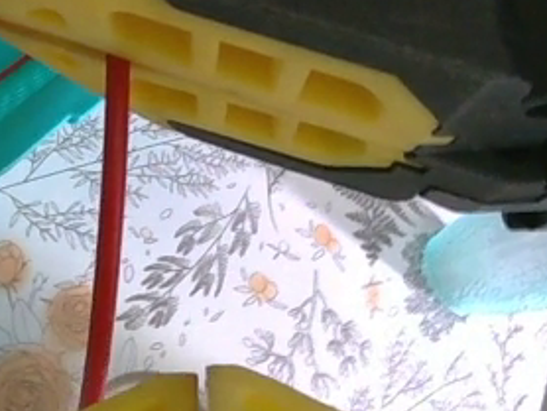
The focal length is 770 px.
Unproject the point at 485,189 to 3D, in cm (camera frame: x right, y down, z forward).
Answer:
(2.8, -0.2, 10.8)

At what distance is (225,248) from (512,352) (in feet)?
0.701

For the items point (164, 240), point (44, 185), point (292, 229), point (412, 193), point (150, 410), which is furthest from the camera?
point (292, 229)

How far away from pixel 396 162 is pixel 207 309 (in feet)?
0.946

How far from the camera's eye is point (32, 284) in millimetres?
335

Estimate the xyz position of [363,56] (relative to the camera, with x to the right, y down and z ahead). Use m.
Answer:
(0.009, -0.015, 0.078)

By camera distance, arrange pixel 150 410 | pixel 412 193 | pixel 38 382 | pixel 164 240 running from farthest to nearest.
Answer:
pixel 164 240, pixel 38 382, pixel 412 193, pixel 150 410

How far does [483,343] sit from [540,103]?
43.6 centimetres

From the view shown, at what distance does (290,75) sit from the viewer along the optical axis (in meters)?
0.088

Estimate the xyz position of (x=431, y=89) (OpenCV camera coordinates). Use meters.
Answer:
(0.016, -0.012, 0.080)

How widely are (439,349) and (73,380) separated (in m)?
0.230

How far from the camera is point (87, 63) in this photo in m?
0.101

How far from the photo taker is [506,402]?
19.22 inches

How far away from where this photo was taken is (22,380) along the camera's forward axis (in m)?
0.318

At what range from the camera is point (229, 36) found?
3.20 inches

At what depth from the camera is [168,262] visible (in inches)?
14.97

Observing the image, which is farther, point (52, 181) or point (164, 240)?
point (164, 240)

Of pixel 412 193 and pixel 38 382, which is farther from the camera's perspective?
pixel 38 382

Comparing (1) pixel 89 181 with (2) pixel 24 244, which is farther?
(1) pixel 89 181

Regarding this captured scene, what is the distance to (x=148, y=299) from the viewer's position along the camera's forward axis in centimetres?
36.7

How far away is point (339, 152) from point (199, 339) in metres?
0.281

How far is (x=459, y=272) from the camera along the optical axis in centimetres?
46.5
